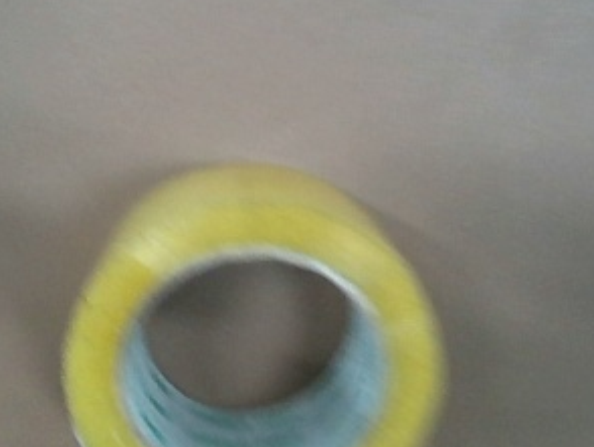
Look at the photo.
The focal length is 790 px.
From the lens, the tape at pixel x=257, y=348 is about 28 centimetres away.
Going straight from the tape at pixel x=257, y=348 to the spot at x=512, y=150 covers 11 centimetres.
The photo places the spot at x=453, y=187 at a depth of 27 centimetres.
From where the picture was taken, the spot at x=421, y=45 is about 25 centimetres away.
The distance between the lens and the spot at x=148, y=419 is 24 centimetres.
